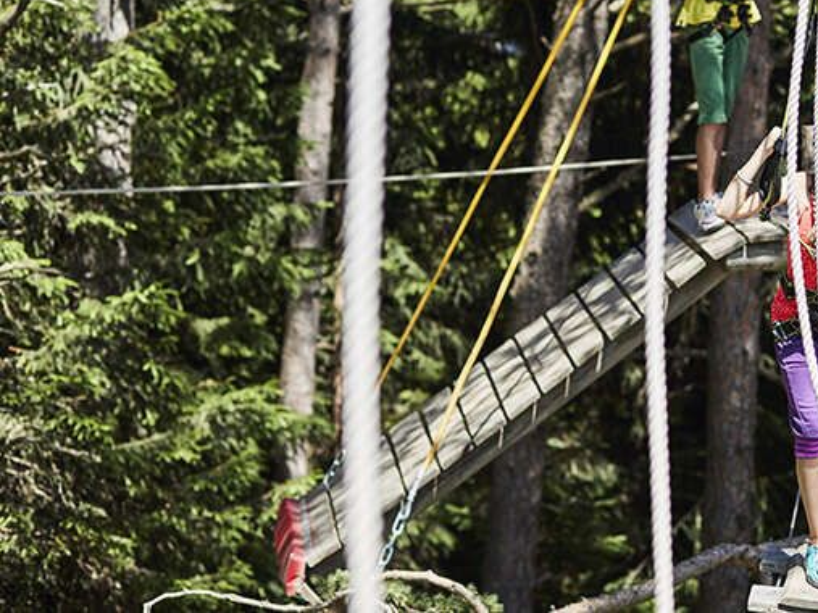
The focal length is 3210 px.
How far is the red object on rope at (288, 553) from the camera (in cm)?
1245.3
